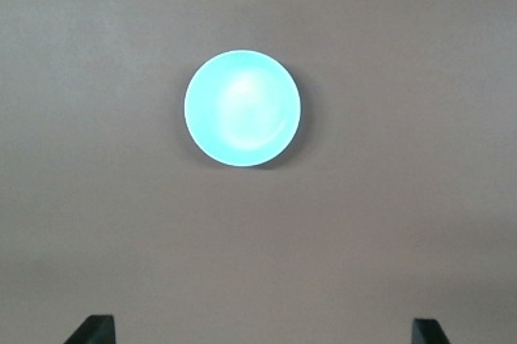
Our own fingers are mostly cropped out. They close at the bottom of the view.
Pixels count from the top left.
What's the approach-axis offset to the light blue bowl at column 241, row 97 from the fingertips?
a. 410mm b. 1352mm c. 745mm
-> a
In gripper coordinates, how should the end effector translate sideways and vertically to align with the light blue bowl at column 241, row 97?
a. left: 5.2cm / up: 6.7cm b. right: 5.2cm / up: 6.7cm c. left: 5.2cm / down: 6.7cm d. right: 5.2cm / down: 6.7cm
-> a
